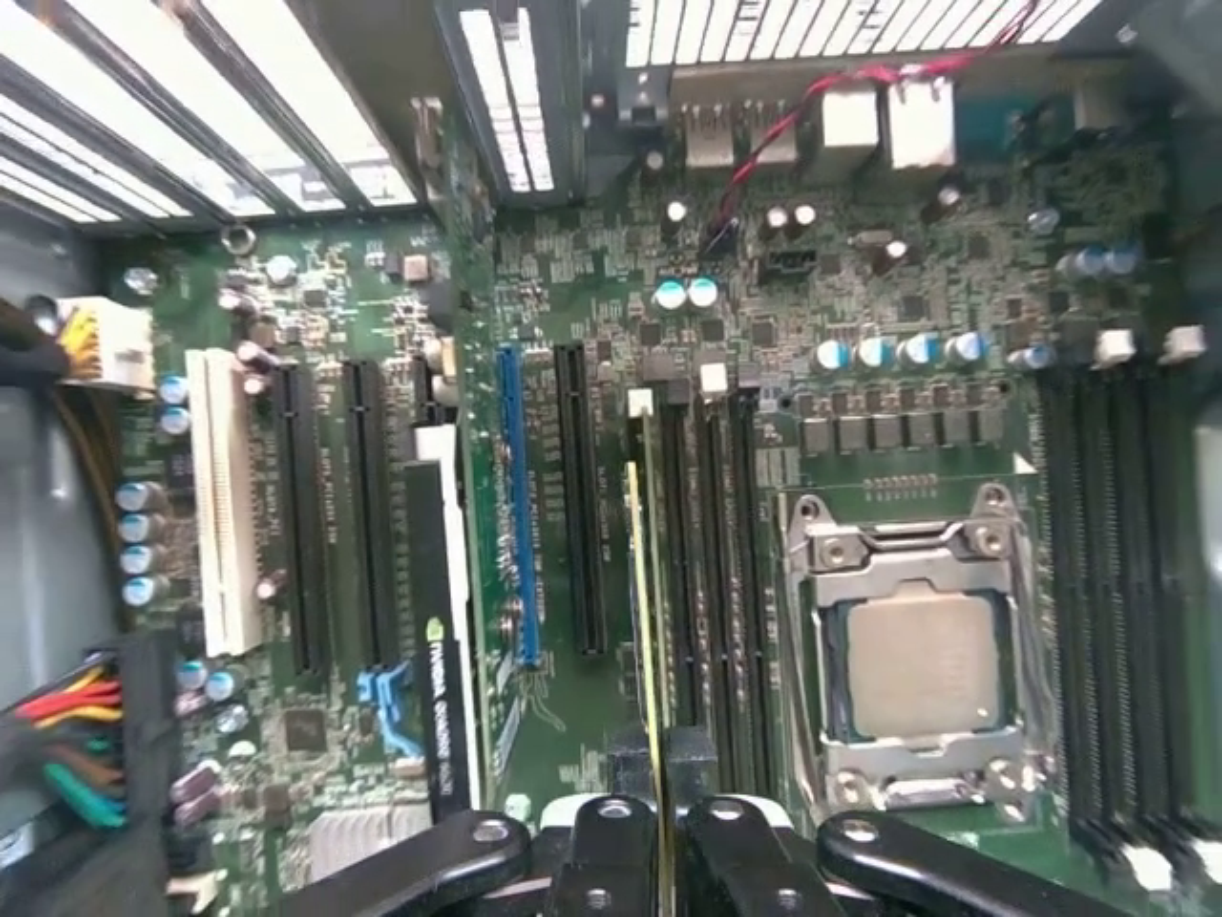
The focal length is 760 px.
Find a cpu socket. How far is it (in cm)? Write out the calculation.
Location: (919, 660)
Edge pixels: (911, 524), (926, 805)
Size in the image = √((926 - 911)² + (805 - 524)²) = 281 px
Real size ≈ 8.3 cm
Distance from the camera = focal length × real size / size in the image = 760 × 8.3 / 281 = 22.4 cm
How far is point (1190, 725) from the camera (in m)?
0.225
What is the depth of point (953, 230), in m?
0.226
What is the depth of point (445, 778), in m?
0.156
